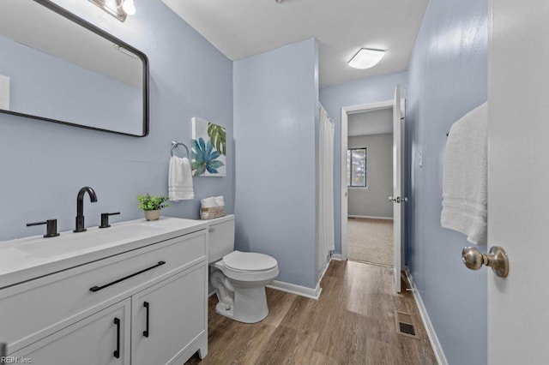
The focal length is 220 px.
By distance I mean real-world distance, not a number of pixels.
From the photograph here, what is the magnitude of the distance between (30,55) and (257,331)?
2.07m

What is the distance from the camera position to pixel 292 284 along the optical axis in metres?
2.16

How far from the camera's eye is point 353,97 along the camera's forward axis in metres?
2.93

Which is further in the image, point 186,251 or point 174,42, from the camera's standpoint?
point 174,42

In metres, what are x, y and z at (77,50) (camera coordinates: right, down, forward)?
(-1.08, -0.72, 1.20)

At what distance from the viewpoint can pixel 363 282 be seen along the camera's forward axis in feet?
7.70

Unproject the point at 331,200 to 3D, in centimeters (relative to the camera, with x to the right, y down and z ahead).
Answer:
(73, 23, 280)

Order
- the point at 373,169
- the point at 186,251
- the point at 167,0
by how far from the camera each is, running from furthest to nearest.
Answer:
the point at 373,169 → the point at 167,0 → the point at 186,251

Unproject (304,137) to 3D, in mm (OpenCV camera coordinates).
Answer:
(294, -434, 2107)

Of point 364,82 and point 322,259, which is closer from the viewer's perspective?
point 322,259

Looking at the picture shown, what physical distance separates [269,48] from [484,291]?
2440mm

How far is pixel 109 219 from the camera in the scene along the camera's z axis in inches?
52.1

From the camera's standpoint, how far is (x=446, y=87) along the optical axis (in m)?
1.27

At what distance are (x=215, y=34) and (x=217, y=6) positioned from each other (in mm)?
330

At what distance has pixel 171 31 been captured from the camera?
1747 millimetres

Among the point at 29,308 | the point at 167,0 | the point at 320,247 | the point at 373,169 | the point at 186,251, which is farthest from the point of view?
the point at 373,169

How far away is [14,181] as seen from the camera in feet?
3.25

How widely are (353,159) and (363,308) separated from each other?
17.0 feet

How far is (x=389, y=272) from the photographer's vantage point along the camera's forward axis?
8.47ft

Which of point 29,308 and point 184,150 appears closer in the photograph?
point 29,308

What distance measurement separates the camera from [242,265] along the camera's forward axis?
171 cm

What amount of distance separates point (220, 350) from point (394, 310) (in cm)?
143

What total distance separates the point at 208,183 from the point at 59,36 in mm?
1319
